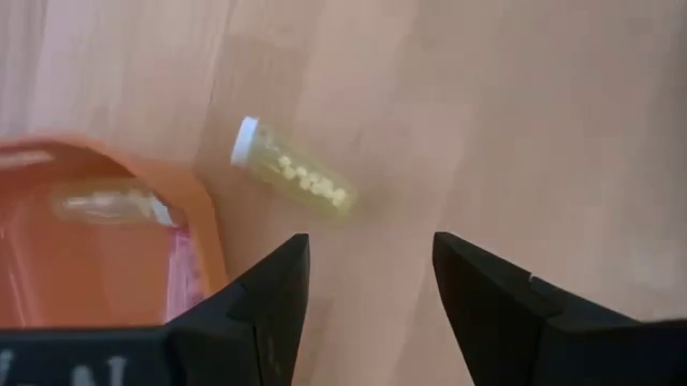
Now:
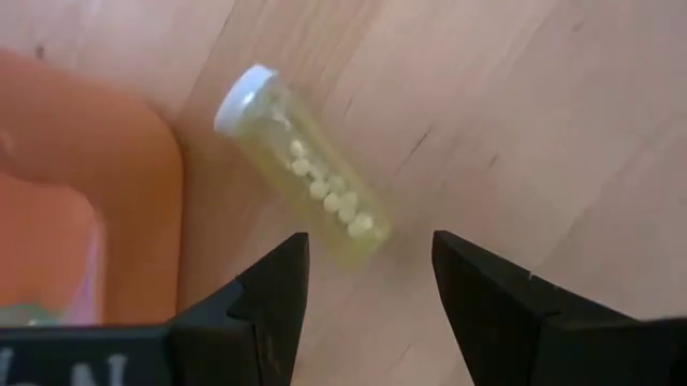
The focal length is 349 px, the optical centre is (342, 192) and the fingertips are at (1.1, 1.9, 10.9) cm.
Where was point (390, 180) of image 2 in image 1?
[348, 164]
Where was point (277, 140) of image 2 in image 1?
[269, 160]
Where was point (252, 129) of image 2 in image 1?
[254, 156]
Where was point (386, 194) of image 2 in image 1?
[345, 171]
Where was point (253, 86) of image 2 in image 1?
[250, 129]
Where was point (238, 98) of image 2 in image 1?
[240, 139]
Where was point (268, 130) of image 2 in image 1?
[262, 154]
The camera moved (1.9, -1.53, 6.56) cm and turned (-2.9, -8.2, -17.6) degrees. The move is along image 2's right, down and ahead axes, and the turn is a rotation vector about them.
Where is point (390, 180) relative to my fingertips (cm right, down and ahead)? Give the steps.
Match in image 1: (348, 164)
Lens distortion: small
With the camera's turn undone = (348, 164) rotated by (2.9, 8.2, 17.6) degrees = (409, 157)
Disparity in y = 157 - 180 = -23 px
Pixels from centre = 157 - 192 = -35 px
Depth = (focal length * move down - pixels from centre * move ahead) / disparity = (349 * (-1.53) - (-35) * 6.56) / (-23) = (-533.97 - (-229.6)) / (-23) = -304.37 / (-23) = 13.2 cm
Right of the camera = (x - centre x) * depth / focal length = (390 - 342) * 13.2 / 349 = 1.8 cm
Down from the camera = (y - centre y) * depth / focal length = (180 - 192) * 13.2 / 349 = -0.5 cm
Offset = (right, down, depth) - fingertips = (1.8, -0.5, 13.2) - (1.1, 1.9, 10.9) = (0.7, -2.4, 2.3) cm
Between the fingers? no
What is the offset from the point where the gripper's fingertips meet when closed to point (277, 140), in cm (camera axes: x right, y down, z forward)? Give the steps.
Match in image 1: (269, 160)
Lens distortion: small
With the camera's turn undone = (269, 160) rotated by (2.9, 8.2, 17.6) degrees = (334, 130)
Disparity in x = 334 - 277 = 57 px
Pixels from centre = 334 - 342 = -8 px
Depth = (focal length * move right - pixels from centre * move ahead) / disparity = (349 * 1.9 - (-8) * 6.56) / 57 = (663.1 - (-52.48)) / 57 = 715.58 / 57 = 12.6 cm
Right of the camera = (x - centre x) * depth / focal length = (277 - 342) * 12.6 / 349 = -2.3 cm
Down from the camera = (y - centre y) * depth / focal length = (140 - 192) * 12.6 / 349 = -1.9 cm
Offset = (right, down, depth) - fingertips = (-2.3, -1.9, 12.6) - (1.1, 1.9, 10.9) = (-3.4, -3.8, 1.7) cm
Between the fingers? no
